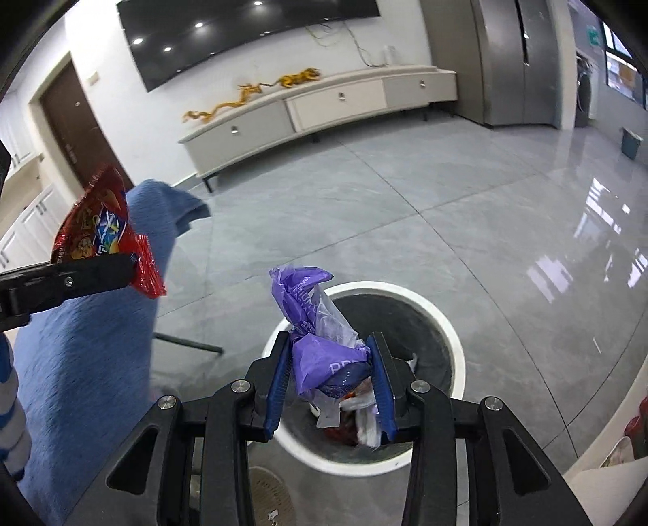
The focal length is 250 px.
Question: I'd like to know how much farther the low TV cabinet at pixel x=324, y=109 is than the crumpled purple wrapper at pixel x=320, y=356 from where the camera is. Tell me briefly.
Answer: Close to 43.7 in.

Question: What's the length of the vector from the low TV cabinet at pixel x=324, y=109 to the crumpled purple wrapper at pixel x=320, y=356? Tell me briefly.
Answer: Around 58.5 in.

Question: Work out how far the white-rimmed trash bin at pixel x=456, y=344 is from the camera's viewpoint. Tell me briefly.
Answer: Depth: 9.9 in.

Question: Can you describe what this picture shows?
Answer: A gripper holds a crumpled purple wrapper over a round trash bin in a room with a shiny grey tiled floor, while another gripper at the left holds a red packet.

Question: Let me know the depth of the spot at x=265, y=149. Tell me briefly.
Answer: I'd say 51.1 in.

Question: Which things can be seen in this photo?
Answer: A purple wrapper, a red packet, a white-rimmed bin, blue fabric, a low cabinet, a wall-mounted TV, a fridge and black grippers are in view.

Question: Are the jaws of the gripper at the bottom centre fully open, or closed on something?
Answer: They are closed on a crumpled purple wrapper.

